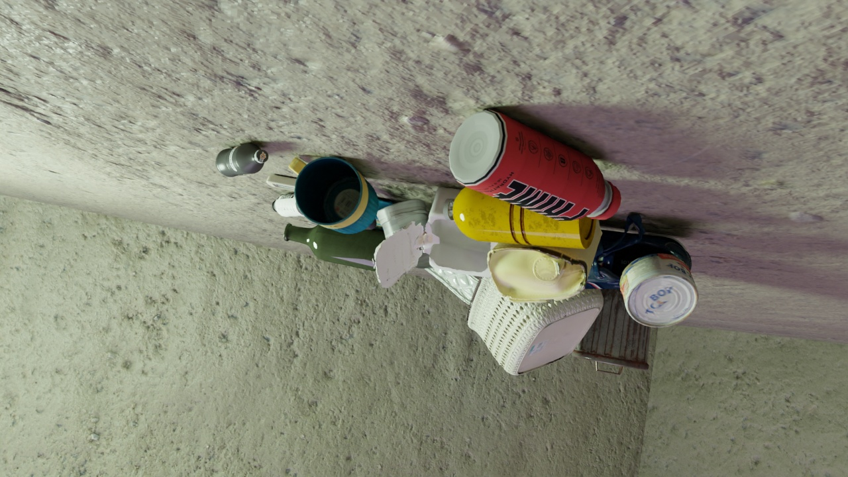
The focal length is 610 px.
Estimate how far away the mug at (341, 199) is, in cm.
76.5
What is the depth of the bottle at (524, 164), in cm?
51.7
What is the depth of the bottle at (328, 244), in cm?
103.5
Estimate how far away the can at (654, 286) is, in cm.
74.9
